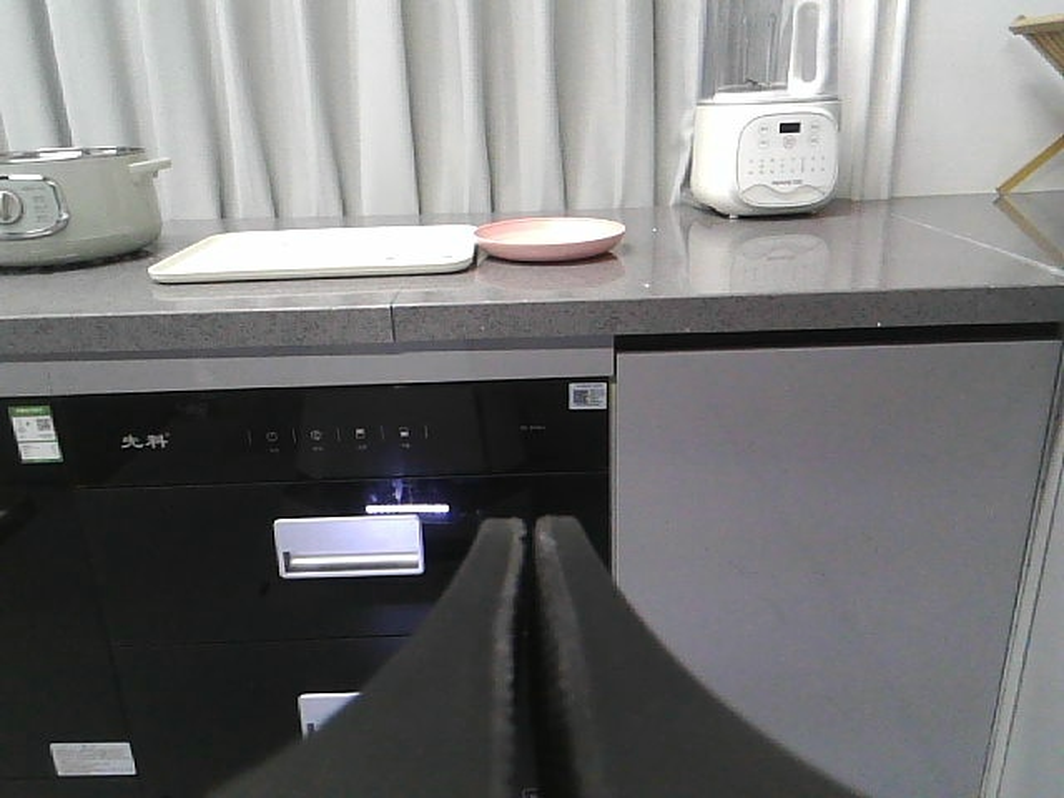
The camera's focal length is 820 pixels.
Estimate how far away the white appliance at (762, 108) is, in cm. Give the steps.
Physical size ~ 20.3 cm
Endpoints: (697, 108), (838, 108)
Apparent size = 838 - 697 = 141 px
Depth = focal length * physical size / apparent size = 820 * 20.3 / 141 = 118.1 cm
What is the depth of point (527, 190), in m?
1.45
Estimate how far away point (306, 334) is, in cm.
84.4
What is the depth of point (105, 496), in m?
0.92
